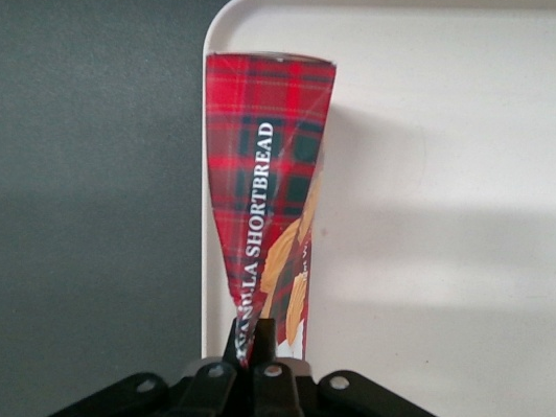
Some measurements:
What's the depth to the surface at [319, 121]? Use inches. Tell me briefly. The surface at [319, 121] sits about 5.0 inches away.
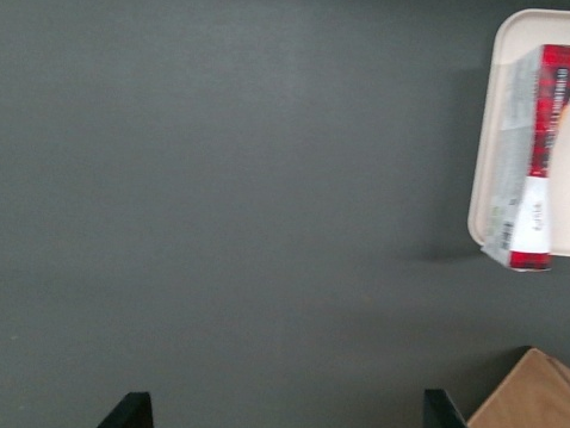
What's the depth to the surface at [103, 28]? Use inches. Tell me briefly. The surface at [103, 28] sits about 22.6 inches away.
